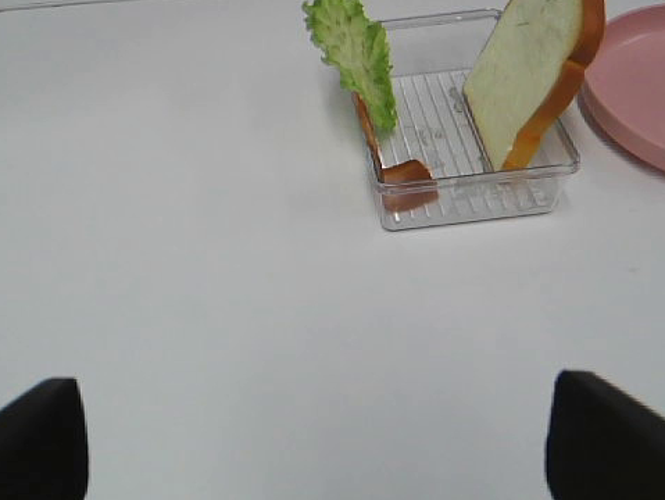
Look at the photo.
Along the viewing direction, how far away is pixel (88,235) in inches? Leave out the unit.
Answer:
18.8
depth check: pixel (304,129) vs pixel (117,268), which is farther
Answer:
pixel (304,129)
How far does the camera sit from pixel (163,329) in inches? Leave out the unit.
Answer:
16.8
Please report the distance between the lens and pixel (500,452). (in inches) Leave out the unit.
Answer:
14.7
